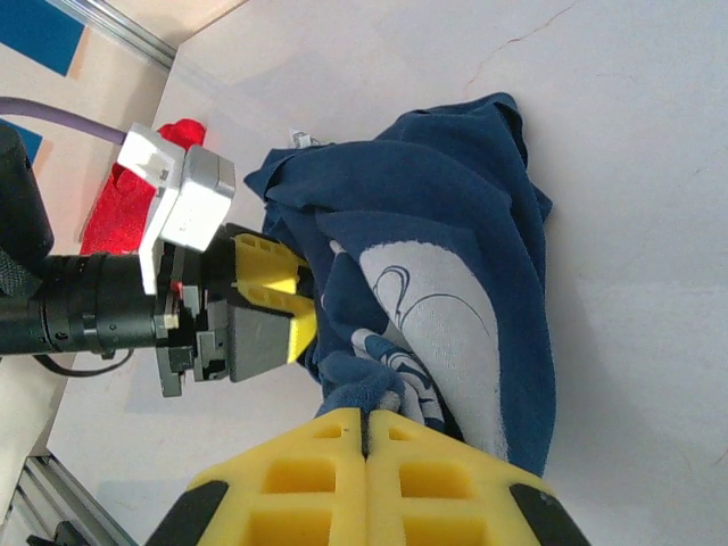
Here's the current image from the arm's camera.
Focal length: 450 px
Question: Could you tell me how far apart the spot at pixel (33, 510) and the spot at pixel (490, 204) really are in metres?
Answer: Looks like 0.76 m.

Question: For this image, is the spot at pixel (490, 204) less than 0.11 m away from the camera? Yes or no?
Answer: No.

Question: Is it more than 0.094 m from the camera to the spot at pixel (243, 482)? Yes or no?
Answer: No.

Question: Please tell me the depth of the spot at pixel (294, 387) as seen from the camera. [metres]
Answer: Estimated at 0.36 m.

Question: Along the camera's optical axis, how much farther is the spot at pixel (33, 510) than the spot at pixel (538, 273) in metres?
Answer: 0.38 m more distance.

